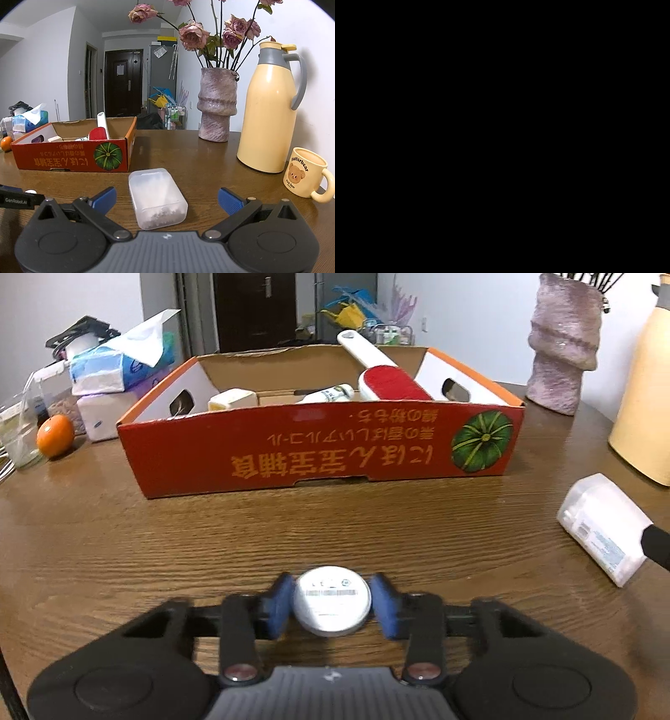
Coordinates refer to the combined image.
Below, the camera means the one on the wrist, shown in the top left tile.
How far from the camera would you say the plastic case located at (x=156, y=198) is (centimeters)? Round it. I'd say 18 centimeters.
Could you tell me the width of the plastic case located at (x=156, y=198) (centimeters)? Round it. My estimate is 6 centimeters.
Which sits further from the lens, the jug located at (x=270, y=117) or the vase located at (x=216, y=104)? The vase is more distant.
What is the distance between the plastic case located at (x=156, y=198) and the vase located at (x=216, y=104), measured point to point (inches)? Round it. Roughly 14 inches.
